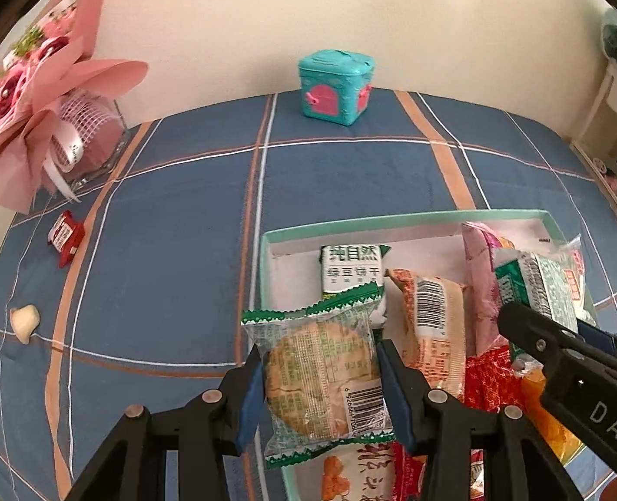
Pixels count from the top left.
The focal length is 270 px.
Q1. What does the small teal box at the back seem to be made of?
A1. Plastic

Q2. Quick sanity check: the mint-green tray near (392, 222) more than 8cm out from the camera? True or false?
A2. True.

Q3. Please report the distance between the lens and the teal toy box near (335, 87). A rough figure will do. Tell me briefly.
A3. Roughly 27cm from the viewpoint.

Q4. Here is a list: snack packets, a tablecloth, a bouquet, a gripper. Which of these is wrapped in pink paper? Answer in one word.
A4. Bouquet

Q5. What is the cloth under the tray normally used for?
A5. Covering a table

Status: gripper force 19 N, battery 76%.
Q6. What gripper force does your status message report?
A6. 19 N

